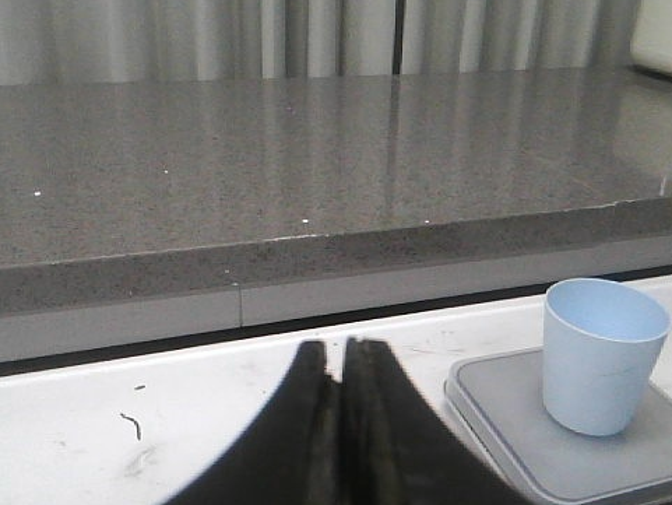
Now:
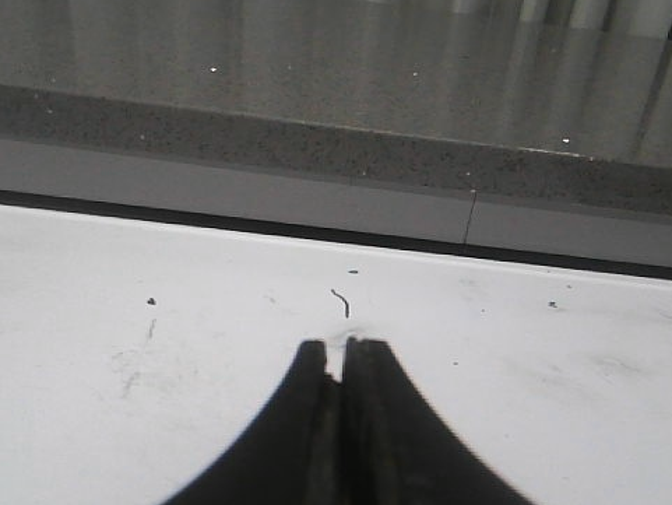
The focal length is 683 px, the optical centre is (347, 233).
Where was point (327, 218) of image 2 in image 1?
[105, 339]
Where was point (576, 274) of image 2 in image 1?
[340, 330]
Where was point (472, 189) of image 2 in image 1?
[234, 282]
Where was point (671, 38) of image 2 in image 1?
[395, 72]
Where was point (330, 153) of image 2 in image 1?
[92, 283]
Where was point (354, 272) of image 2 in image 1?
[140, 387]
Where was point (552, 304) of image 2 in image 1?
hidden
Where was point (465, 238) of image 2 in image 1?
[241, 321]
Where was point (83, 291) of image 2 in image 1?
out of view
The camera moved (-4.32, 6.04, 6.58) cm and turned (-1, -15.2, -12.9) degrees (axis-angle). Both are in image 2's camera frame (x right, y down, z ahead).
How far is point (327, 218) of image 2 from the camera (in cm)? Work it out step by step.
Same point in image 1: (105, 339)
Lens distortion: small
Without the rotation = (105, 339) rotated by (1, 15.2, 12.9) degrees = (280, 287)
Parallax in y = 287 - 218 = 69 px
Pixels from centre = 287 - 233 = 54 px
Depth = (focal length * move down - pixels from centre * move ahead) / parallax = (683 * 6.04 - 54 * 6.58) / 69 = (4125.32 - 355.32) / 69 = 3770 / 69 = 54.6 cm
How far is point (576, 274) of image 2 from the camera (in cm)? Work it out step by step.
Same point in image 1: (340, 330)
Lens distortion: small
Without the rotation = (340, 330) rotated by (1, 15.2, 12.9) degrees = (502, 337)
Parallax in x = 502 - 576 = -74 px
Pixels from centre = 502 - 347 = 155 px
Depth = (focal length * move right - pixels from centre * move ahead) / parallax = (683 * (-4.32) - 155 * 6.58) / (-74) = (-2950.56 - 1019.9) / (-74) = -3970.46 / (-74) = 53.7 cm
